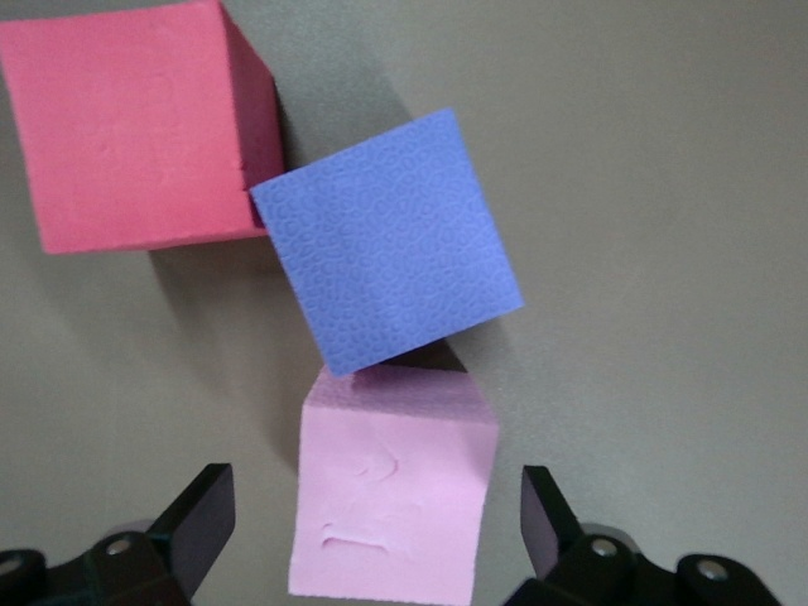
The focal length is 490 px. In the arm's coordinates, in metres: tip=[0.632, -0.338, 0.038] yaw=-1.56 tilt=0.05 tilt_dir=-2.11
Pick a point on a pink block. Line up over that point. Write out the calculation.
Pink block: at (393, 494)
Spot straight below the gripper: (377, 493)
Gap right in the image ≈ 0.005 m
Gap up in the image ≈ 0.007 m
Image right, in the arm's axes = (cos(yaw), sin(yaw)) = (cos(-1.56), sin(-1.56)) = (0.011, -1.000)
Image up, in the arm's axes = (-sin(yaw), cos(yaw)) = (1.000, 0.011)
Move = gap right · image right + gap up · image up = 0.005 · (0.011, -1.000) + 0.007 · (1.000, 0.011) = (0.007, -0.005) m
Goal = tip + move = (0.632, -0.338) + (0.007, -0.005) = (0.639, -0.343) m
Distance to move = √(0.007² + (-0.005)²) = 0.009 m
Already lined up (within 0.02 m)? 0.009 < 0.02, so yes
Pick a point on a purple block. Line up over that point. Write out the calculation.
Purple block: at (385, 260)
Spot straight below the gripper: (377, 493)
Gap right in the image ≈ 0.004 m
Gap up in the image ≈ 0.078 m
Image right, in the arm's axes = (cos(yaw), sin(yaw)) = (cos(-1.56), sin(-1.56)) = (0.011, -1.000)
Image up, in the arm's axes = (-sin(yaw), cos(yaw)) = (1.000, 0.011)
Move = gap right · image right + gap up · image up = 0.004 · (0.011, -1.000) + 0.078 · (1.000, 0.011) = (0.078, -0.003) m
Goal = tip + move = (0.632, -0.338) + (0.078, -0.003) = (0.710, -0.341) m
Distance to move = √(0.078² + (-0.003)²) = 0.078 m
Already lined up (within 0.02 m)? 0.078 ≥ 0.02, so no
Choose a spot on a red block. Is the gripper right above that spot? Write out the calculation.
Red block: at (133, 120)
Spot straight below the gripper: (377, 493)
Gap right in the image ≈ -0.064 m
Gap up in the image ≈ 0.118 m
Image right, in the arm's axes = (cos(yaw), sin(yaw)) = (cos(-1.56), sin(-1.56)) = (0.011, -1.000)
Image up, in the arm's axes = (-sin(yaw), cos(yaw)) = (1.000, 0.011)
Move = gap right · image right + gap up · image up = -0.064 · (0.011, -1.000) + 0.118 · (1.000, 0.011) = (0.117, 0.065) m
Goal = tip + move = (0.632, -0.338) + (0.117, 0.065) = (0.749, -0.273) m
Distance to move = √(0.117² + 0.065²) = 0.134 m
Lined up (within 0.02 m)? 0.134 ≥ 0.02, so no
